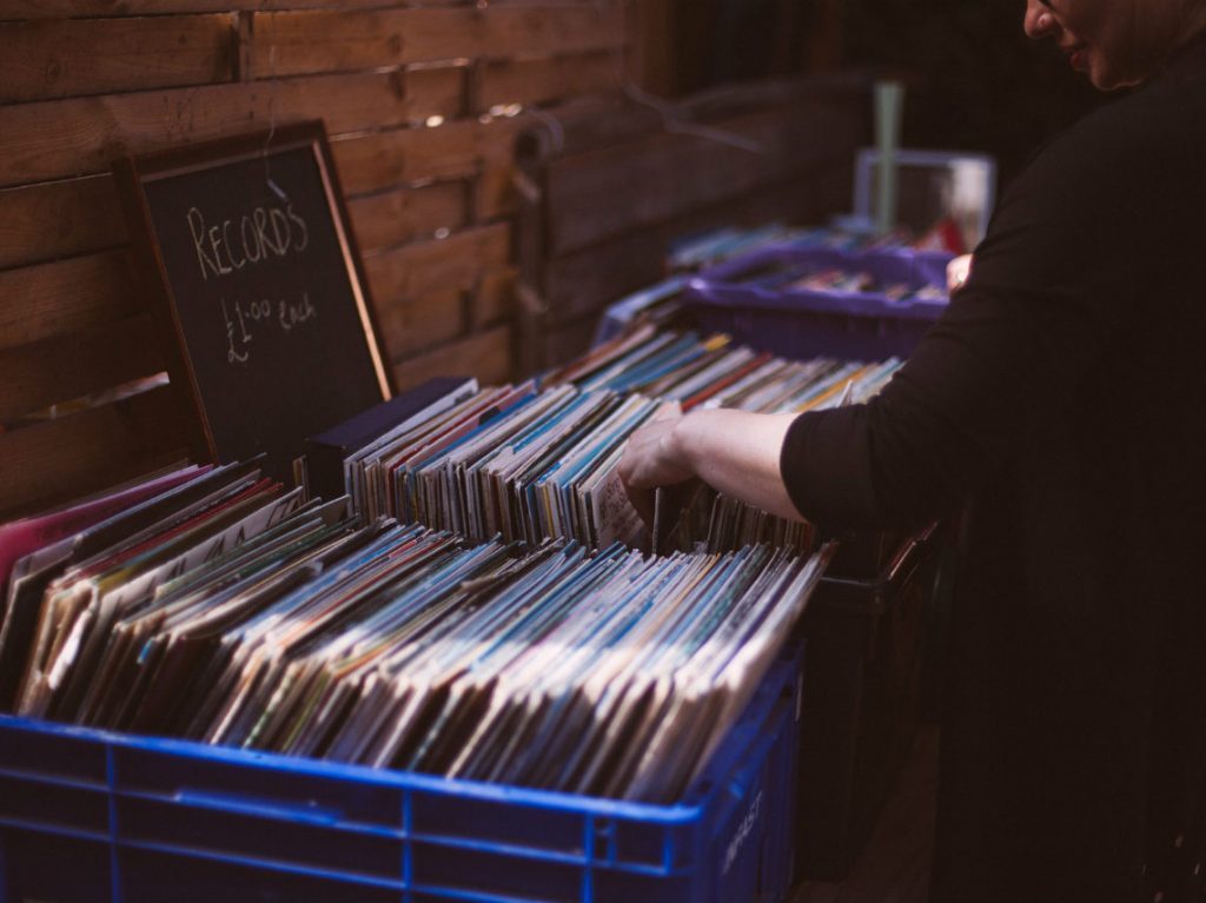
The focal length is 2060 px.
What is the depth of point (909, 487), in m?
2.10
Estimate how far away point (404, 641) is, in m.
2.21
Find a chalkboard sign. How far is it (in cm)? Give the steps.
Position in the image: (257, 290)
Edge pixels: (216, 143), (300, 451)
Apparent size = sqrt((300 - 216)^2 + (451 - 143)^2) = 319 px
Real size ≈ 42.0 cm
Depth = focal length * real size / apparent size = 2060 * 42.0 / 319 = 271.2 cm
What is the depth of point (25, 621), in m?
2.21
